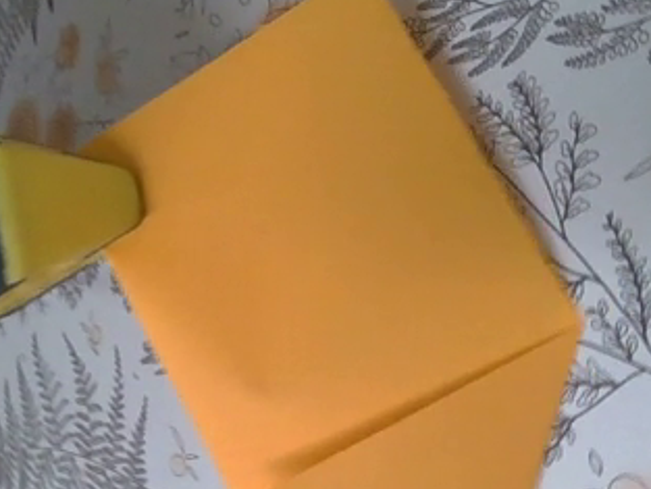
**Based on this photo, what's the distance between the spot at pixel (67,103) and the spot at pixel (206,284) (millimetres)?**
175

**quick q: the spot at pixel (206,284) under 400 mm from the cam?**
yes

**In this picture, how far from the camera is the spot at pixel (67,103) (millimetres)?**
351

**How much distance lies between the spot at pixel (523,30) and the spot at pixel (335,300), point to point (millimetres)?**
76

**Which is nearest the camera out of the spot at pixel (179,50) and the spot at pixel (335,300)?**
spot at pixel (335,300)

**Which sits closer to the camera, the spot at pixel (523,30) or the spot at pixel (3,5), in this frame?**
spot at pixel (523,30)

